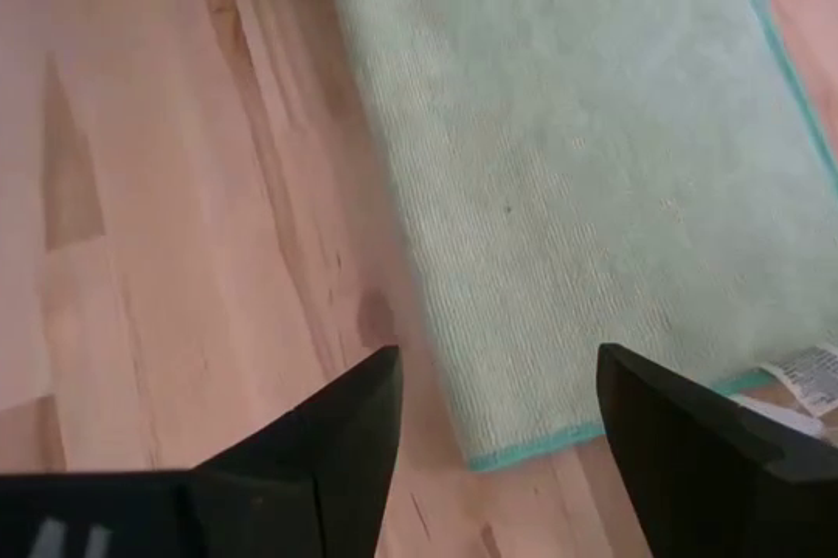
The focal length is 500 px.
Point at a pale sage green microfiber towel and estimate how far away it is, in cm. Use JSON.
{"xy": [629, 216], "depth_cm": 23.0}
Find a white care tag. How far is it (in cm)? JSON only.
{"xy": [823, 377], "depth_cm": 21.2}
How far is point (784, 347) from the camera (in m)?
0.22
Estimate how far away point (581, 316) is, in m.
0.22
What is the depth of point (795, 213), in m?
0.23
